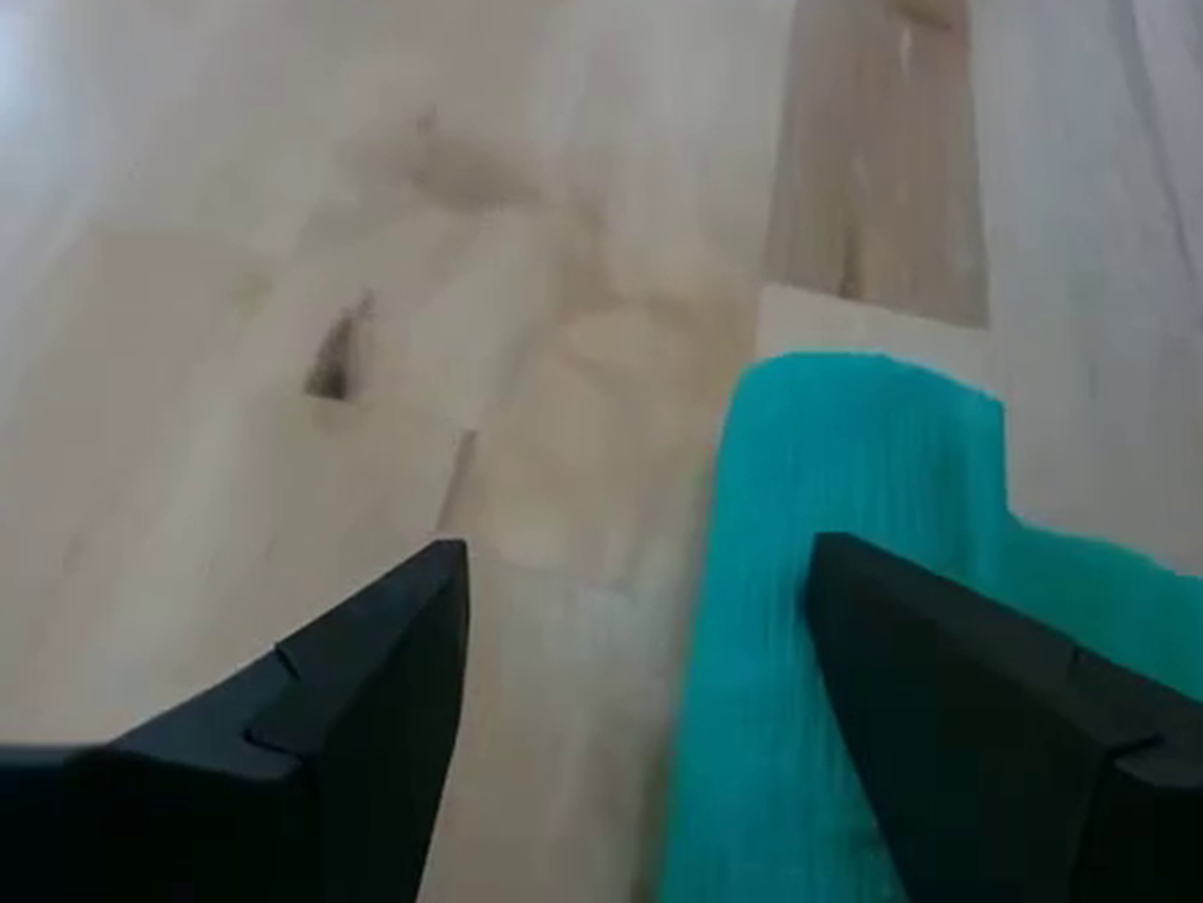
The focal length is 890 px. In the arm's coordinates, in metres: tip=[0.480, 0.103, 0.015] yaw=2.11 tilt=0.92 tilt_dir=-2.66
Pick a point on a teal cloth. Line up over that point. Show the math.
Teal cloth: at (860, 451)
Spot straight below the gripper: (606, 632)
Error right in the image ≈ 0.032 m
Error up in the image ≈ 0.018 m
Image right, in the arm's axes = (cos(yaw), sin(yaw)) = (cos(2.11), sin(2.11)) = (-0.513, 0.858)
Image up, in the arm's axes = (-sin(yaw), cos(yaw)) = (-0.858, -0.513)
Move = error right * image right + error up * image up = 0.032 * (-0.513, 0.858) + 0.018 * (-0.858, -0.513) = (-0.032, 0.018) m
Goal = tip + move = (0.480, 0.103) + (-0.032, 0.018) = (0.448, 0.121) m
Length of the move = sqrt((-0.032)^2 + 0.018^2) = 0.037 m
Lined up before moving (within 0.02 m)? 0.037 >= 0.02, so no
